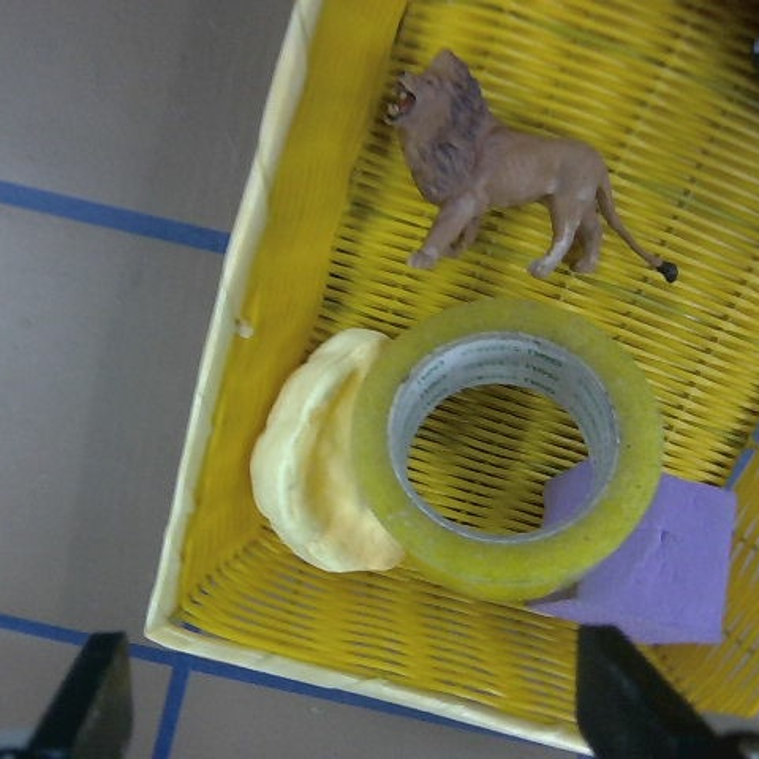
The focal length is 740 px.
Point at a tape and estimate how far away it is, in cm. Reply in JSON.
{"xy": [535, 347], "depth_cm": 27.4}
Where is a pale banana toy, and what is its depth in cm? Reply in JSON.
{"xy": [307, 494], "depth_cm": 30.0}
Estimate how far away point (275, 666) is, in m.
0.317
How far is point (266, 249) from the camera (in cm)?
26.4
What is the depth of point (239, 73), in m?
0.303
